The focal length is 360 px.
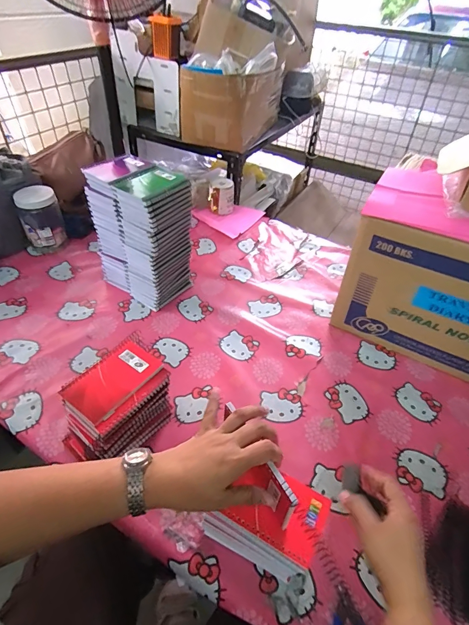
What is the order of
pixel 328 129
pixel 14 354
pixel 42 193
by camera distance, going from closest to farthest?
pixel 14 354 < pixel 42 193 < pixel 328 129

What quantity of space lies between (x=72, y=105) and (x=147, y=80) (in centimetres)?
25.7

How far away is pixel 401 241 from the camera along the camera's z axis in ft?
2.076

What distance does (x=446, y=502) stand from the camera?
56.0 cm

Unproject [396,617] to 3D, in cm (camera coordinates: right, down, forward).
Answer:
(15.0, 28.3, 33.3)

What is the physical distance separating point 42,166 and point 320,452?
1057mm

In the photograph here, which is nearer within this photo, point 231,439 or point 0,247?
point 231,439

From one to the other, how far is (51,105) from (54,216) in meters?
0.431

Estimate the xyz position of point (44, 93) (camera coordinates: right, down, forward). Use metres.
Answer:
(-0.567, -0.653, 1.071)

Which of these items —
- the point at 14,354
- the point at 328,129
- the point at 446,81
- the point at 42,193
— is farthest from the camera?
the point at 328,129

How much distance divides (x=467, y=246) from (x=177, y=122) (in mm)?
1001

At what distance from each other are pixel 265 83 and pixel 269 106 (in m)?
0.117

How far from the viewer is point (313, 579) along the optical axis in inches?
19.04

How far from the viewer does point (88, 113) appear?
3.941ft

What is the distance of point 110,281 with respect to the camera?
906 millimetres

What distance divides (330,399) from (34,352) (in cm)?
61.3

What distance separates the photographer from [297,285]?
3.090 ft

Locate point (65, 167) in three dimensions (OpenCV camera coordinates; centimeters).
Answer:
(-51.8, -44.4, 110.1)

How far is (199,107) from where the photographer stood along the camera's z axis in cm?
110.8

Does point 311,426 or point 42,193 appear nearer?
point 311,426

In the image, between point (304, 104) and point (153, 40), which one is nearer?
point (153, 40)

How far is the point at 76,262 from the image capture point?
0.974 m

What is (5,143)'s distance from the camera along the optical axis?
105.3cm
